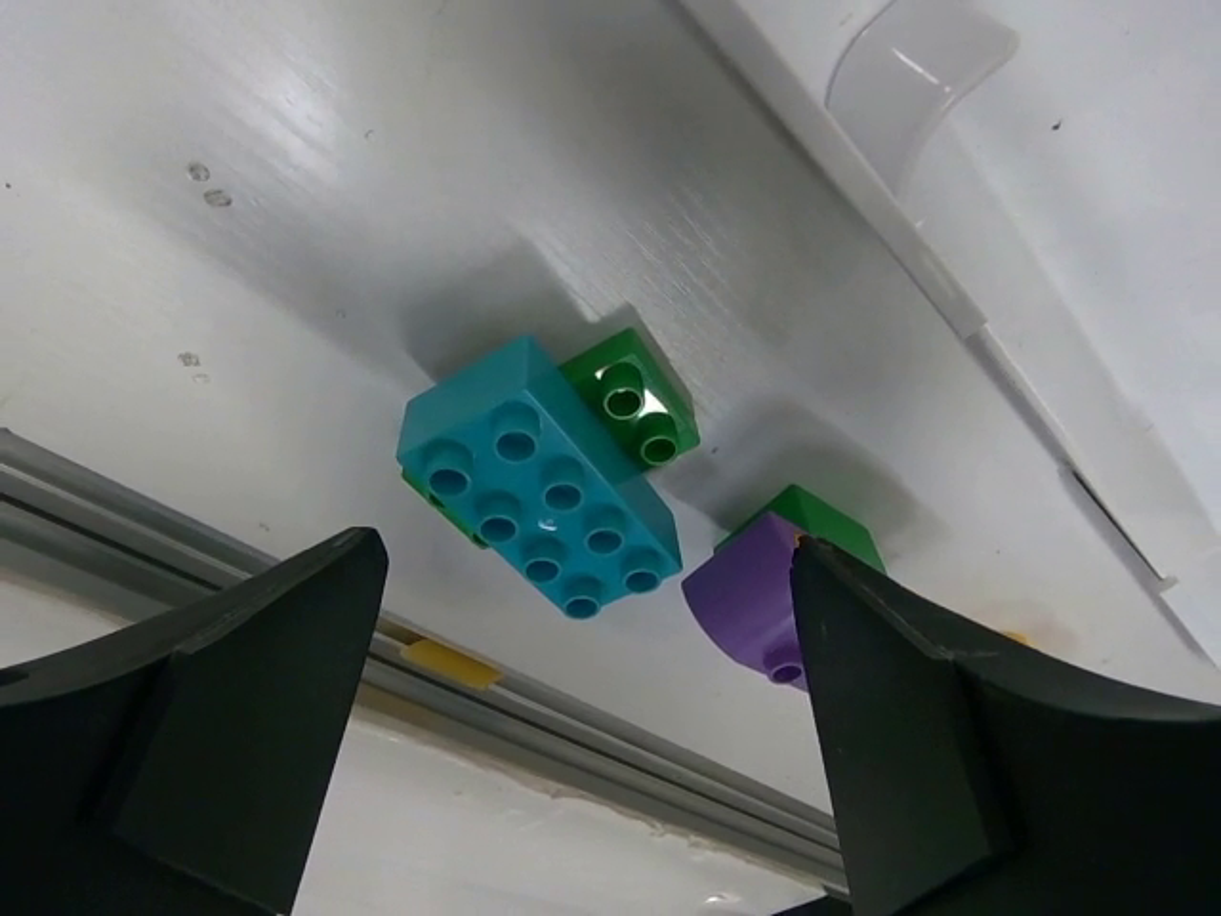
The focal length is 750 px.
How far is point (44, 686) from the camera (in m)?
0.07
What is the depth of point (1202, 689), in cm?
28.7
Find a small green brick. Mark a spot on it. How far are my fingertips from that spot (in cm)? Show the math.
Where the fingertips would meet: at (580, 549), depth ~ 14.9 cm
Small green brick: at (617, 376), depth ~ 15.9 cm
Ahead = object depth - fingertip depth = 15.9 - 14.9 = 1.0 cm
Right of the fingertips ~ 0.7 cm
Down from the fingertips ~ -3.5 cm
Total distance = sqrt(ahead**2 + right**2 + down**2) = sqrt(1.0**2 + 0.7**2 + (-3.5)**2) = 3.7 cm
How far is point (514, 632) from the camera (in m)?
0.23
